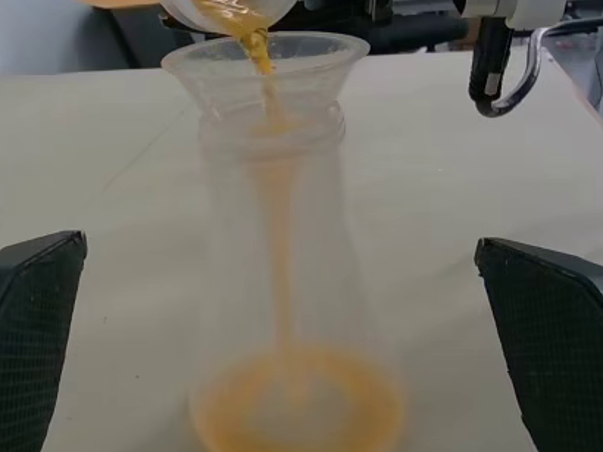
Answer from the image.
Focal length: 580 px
From where this photo was taken, how far away is the spot at pixel (534, 301)?
Answer:
Roughly 88mm from the viewpoint.
How far is the spot at pixel (340, 438) from me, looking through this camera?
Answer:
Depth: 230mm.
Which of the two, the spot at pixel (31, 299) or the spot at pixel (331, 15), is further from the camera?
Answer:
The spot at pixel (331, 15), it's more distant.
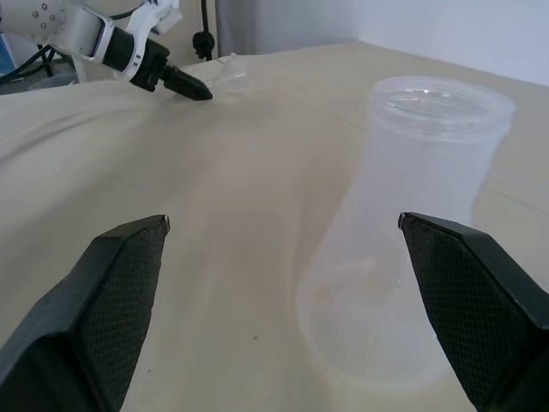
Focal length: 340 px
From where this photo was taken, how far away is the spot at pixel (199, 174)?
Answer:
Roughly 313mm from the viewpoint.
How far is the spot at pixel (215, 227) from me, looking through this camera?
Answer:
Depth: 249mm.
Which of the two, the spot at pixel (124, 275) or the spot at pixel (223, 294), is further from the camera?
Answer:
The spot at pixel (223, 294), it's more distant.
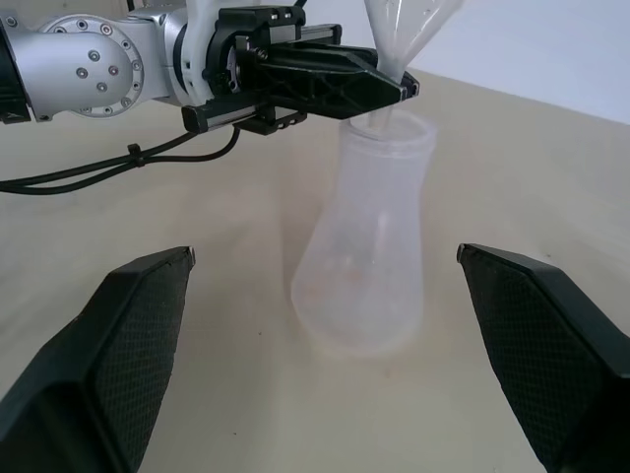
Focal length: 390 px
From where this photo was taken, how far away is the spot at pixel (121, 320)?
Answer:
Roughly 63mm from the viewpoint.
How far is the spot at pixel (285, 118) from me, looking through this camera?
Answer:
Depth: 193mm.
Which of the two, the spot at pixel (117, 49) or the spot at pixel (165, 285), is further from the camera?
Answer:
The spot at pixel (117, 49), it's more distant.
